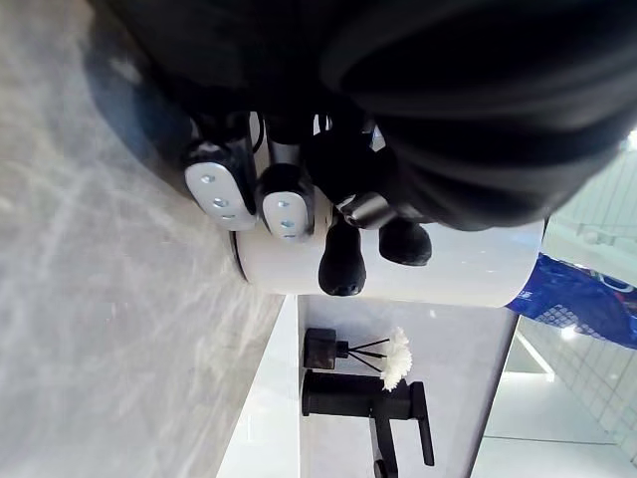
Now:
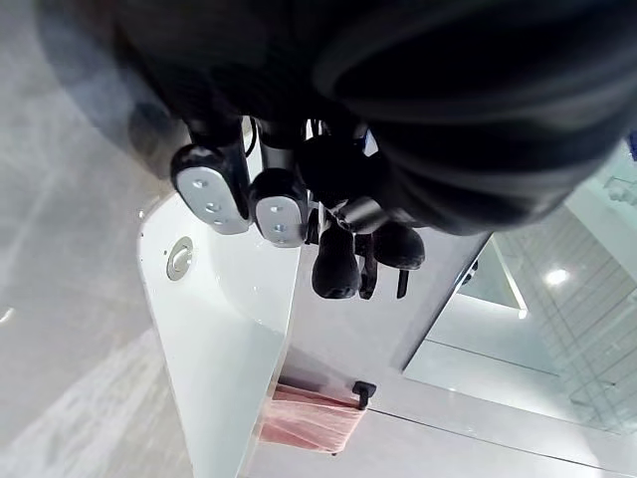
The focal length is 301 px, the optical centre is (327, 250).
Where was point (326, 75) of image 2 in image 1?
on the gripper
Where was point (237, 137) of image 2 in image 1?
on the gripper
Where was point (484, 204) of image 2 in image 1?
on the gripper
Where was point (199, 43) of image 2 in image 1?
on the gripper
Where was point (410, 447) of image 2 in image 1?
out of view
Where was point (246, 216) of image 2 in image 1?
on the gripper
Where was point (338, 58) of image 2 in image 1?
on the gripper
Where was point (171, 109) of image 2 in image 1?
on the gripper
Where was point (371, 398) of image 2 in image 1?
out of view
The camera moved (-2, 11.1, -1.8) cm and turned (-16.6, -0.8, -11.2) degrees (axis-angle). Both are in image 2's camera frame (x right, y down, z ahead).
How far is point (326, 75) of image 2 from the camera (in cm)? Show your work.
In image 1: it moves with the camera, so can't triangulate
Estimated depth ≈ 5.8 cm
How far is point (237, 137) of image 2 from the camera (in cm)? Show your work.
In image 1: it moves with the camera, so can't triangulate
Estimated depth ≈ 8.8 cm
